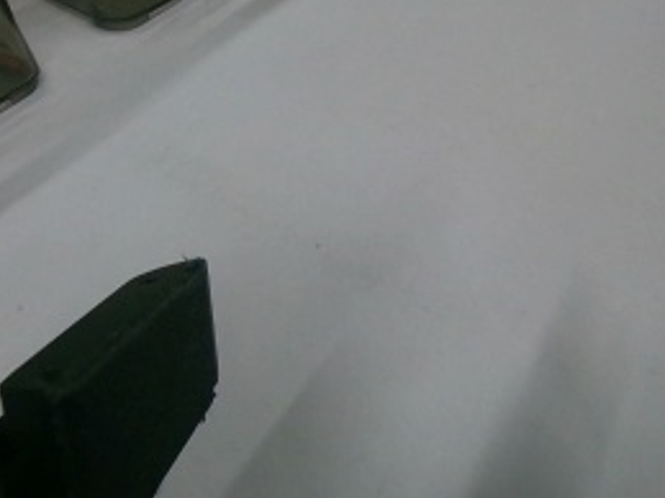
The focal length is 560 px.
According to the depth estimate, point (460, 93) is 18.7 centimeters from the camera.
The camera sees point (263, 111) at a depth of 18.0 centimeters.
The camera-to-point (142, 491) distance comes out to 7.4 centimeters.
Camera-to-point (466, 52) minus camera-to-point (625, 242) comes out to 4.9 centimeters.
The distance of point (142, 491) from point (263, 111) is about 12.9 centimeters.
